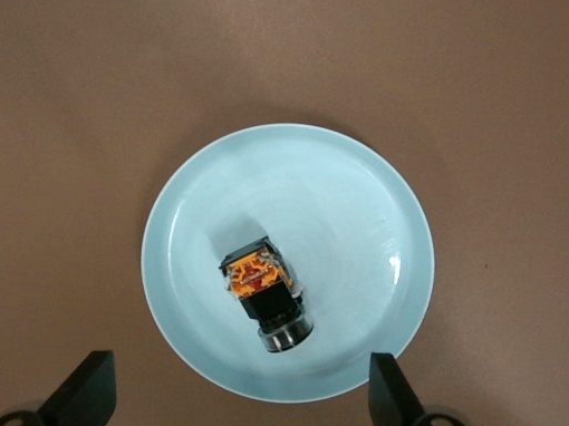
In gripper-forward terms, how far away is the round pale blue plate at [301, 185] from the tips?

12.1 centimetres more.

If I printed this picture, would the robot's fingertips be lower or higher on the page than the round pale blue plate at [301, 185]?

In the picture, the robot's fingertips appear lower than the round pale blue plate at [301, 185].

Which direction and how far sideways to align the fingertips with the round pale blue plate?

Probably 3.1 centimetres right.

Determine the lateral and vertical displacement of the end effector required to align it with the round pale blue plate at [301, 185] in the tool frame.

You'd move 3.1 centimetres right and 6.9 centimetres up.

